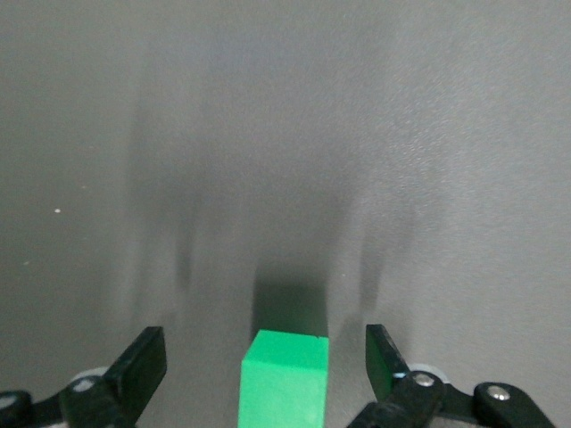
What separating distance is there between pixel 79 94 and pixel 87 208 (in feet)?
0.193

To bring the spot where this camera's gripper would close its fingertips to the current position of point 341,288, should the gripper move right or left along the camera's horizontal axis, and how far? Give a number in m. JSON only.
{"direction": "right", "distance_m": 0.036}

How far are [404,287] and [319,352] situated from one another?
0.050 m

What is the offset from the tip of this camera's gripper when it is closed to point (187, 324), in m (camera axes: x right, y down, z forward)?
(-0.041, -0.008, 0.013)

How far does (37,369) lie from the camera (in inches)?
7.48

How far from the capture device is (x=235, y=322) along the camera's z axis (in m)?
0.174

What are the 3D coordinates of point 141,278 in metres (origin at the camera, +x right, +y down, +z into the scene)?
(-0.076, 0.032, 0.179)

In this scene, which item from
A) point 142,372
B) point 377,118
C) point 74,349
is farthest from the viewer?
point 74,349

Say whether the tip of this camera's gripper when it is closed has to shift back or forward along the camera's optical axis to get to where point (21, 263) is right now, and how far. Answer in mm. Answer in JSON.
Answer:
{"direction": "forward", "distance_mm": 23}

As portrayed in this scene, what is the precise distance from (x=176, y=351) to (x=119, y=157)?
0.105 meters

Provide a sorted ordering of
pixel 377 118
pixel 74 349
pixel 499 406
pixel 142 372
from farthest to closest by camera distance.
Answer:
pixel 74 349 → pixel 377 118 → pixel 142 372 → pixel 499 406

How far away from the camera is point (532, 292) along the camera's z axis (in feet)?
0.509

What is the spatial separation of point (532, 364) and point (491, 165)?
93mm

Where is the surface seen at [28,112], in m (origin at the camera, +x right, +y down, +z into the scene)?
(-0.137, -0.056, 0.181)

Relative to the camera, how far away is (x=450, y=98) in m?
0.154

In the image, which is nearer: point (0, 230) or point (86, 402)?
point (86, 402)

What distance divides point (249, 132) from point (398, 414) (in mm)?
130

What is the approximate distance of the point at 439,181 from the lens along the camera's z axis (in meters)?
0.157

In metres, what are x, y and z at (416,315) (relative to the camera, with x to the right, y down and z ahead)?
(0.060, 0.046, 0.162)

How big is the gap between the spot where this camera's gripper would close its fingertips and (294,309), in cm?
2.2

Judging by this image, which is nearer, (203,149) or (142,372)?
(142,372)

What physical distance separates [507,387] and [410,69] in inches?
5.10

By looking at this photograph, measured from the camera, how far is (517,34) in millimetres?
149

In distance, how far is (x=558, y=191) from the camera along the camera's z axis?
0.151m

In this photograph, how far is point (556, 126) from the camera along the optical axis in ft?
0.491

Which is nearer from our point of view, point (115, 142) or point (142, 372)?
point (142, 372)

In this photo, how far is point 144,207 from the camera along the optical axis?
0.176 metres
